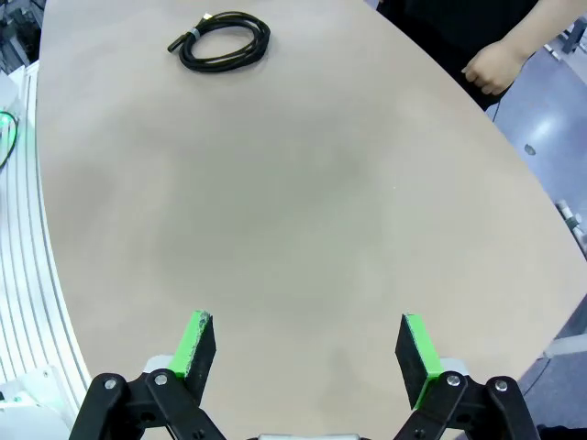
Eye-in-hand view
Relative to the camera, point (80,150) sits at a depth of 364 millimetres.
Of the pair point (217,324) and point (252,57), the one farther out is point (252,57).
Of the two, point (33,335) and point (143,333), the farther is point (33,335).
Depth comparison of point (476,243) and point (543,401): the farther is point (543,401).
